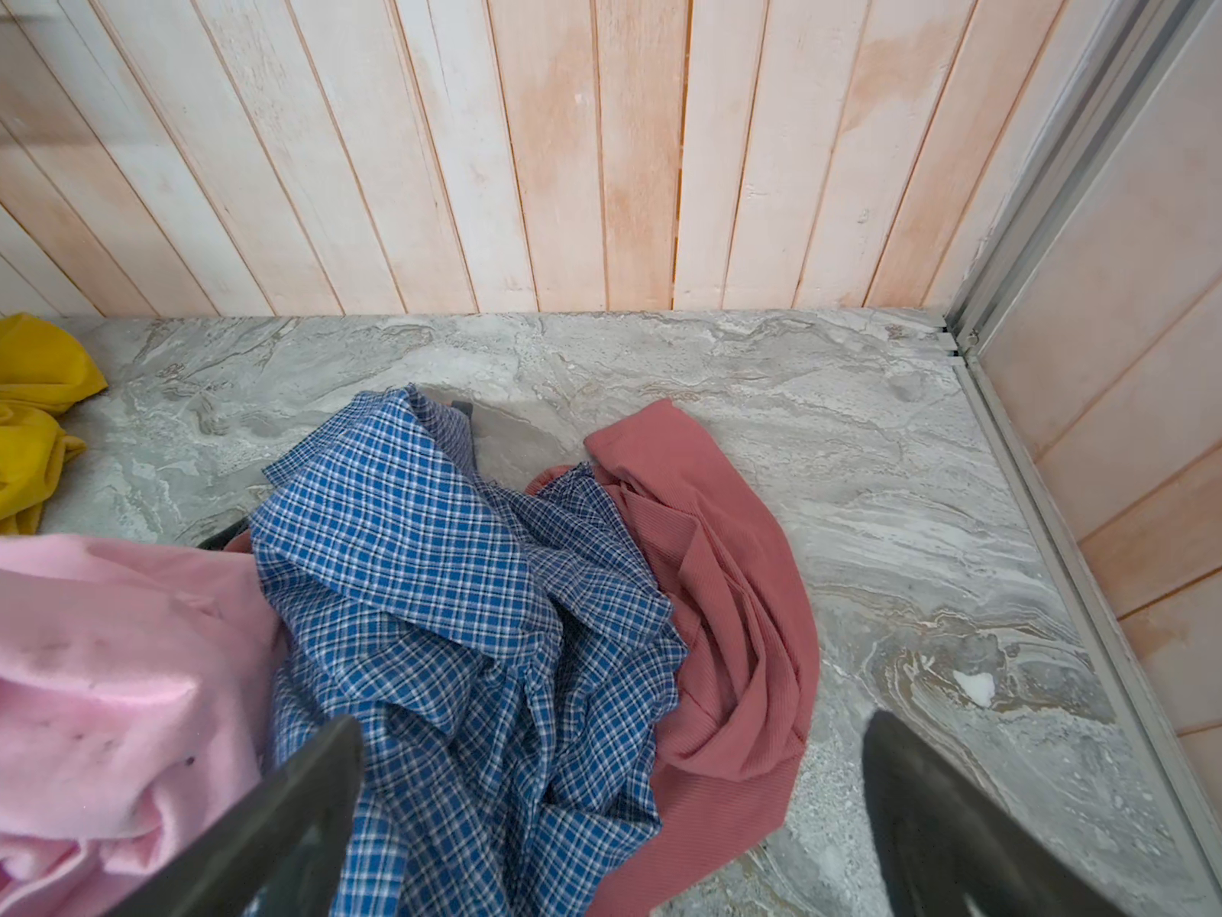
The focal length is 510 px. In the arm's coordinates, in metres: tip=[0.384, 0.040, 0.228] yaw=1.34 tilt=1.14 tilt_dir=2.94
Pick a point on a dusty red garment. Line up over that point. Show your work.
Dusty red garment: at (709, 536)
Where the gripper would land: (630, 824)
Error right in the picture: about 0.051 m
Error up in the picture: about 0.136 m
Picture right, in the arm's axes = (cos(yaw), sin(yaw)) = (cos(1.34), sin(1.34)) = (0.229, 0.973)
Picture up, in the arm's axes = (-sin(yaw), cos(yaw)) = (-0.973, 0.229)
Move = error right * picture right + error up * picture up = 0.051 * (0.229, 0.973) + 0.136 * (-0.973, 0.229) = (-0.121, 0.081) m
Goal = tip + move = (0.384, 0.040) + (-0.121, 0.081) = (0.263, 0.121) m
Distance to move = sqrt((-0.121)^2 + 0.081^2) = 0.146 m
Lined up before the move (within 0.02 m)? 0.146 >= 0.02, so no
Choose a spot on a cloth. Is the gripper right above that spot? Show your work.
Cloth: at (92, 651)
Where the gripper would land: (630, 824)
Error right in the picture: about -0.156 m
Error up in the picture: about 0.033 m
Picture right, in the arm's axes = (cos(yaw), sin(yaw)) = (cos(1.34), sin(1.34)) = (0.229, 0.973)
Picture up, in the arm's axes = (-sin(yaw), cos(yaw)) = (-0.973, 0.229)
Move = error right * picture right + error up * picture up = -0.156 * (0.229, 0.973) + 0.033 * (-0.973, 0.229) = (-0.068, -0.144) m
Goal = tip + move = (0.384, 0.040) + (-0.068, -0.144) = (0.316, -0.104) m
Distance to move = sqrt((-0.068)^2 + (-0.144)^2) = 0.159 m
Lined up (within 0.02 m)? 0.159 >= 0.02, so no
